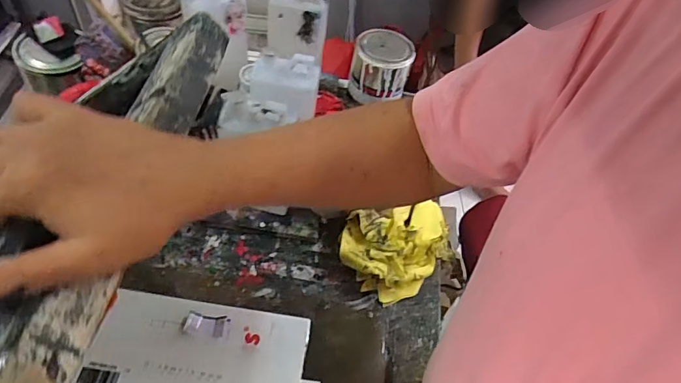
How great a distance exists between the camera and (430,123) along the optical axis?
39.3cm

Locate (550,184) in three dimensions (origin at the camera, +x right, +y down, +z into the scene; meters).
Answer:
(0.136, -0.004, 0.297)

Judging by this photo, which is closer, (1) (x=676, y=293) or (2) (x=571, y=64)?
(1) (x=676, y=293)

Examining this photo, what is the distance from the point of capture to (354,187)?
0.377m

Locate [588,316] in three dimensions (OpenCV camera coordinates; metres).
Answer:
(0.136, 0.069, 0.253)

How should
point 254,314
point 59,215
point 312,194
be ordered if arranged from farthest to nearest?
point 254,314 > point 312,194 > point 59,215

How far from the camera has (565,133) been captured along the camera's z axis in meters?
0.294

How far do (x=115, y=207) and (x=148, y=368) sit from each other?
0.414 meters

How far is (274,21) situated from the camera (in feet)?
2.657

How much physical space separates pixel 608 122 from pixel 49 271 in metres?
0.318

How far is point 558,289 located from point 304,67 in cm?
48.0

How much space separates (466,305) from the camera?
0.368 m

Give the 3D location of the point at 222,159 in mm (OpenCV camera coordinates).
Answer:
(-77, -21, 303)

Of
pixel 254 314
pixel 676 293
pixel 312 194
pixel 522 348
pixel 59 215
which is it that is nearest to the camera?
pixel 676 293

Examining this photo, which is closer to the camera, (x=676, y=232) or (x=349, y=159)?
(x=676, y=232)

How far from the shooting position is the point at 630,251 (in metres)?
0.241

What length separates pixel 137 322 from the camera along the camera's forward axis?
618 millimetres

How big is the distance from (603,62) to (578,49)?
0.023 m

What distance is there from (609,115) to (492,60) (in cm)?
11.7

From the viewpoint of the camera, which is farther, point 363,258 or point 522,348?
point 363,258

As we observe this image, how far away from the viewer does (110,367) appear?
584 mm

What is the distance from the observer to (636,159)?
24.6 cm

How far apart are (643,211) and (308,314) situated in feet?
1.661
